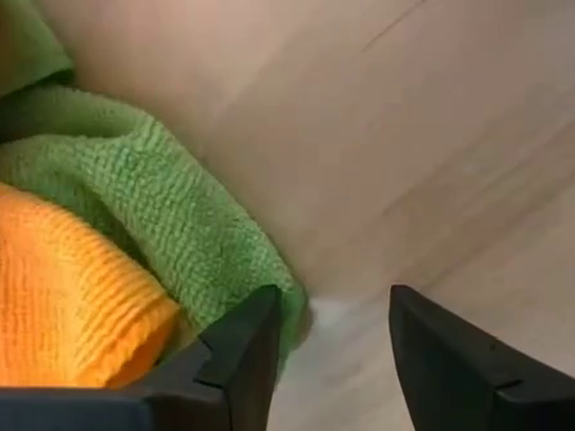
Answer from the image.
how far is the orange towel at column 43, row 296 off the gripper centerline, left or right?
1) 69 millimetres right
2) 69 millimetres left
2
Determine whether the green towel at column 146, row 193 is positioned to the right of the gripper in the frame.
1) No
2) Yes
1
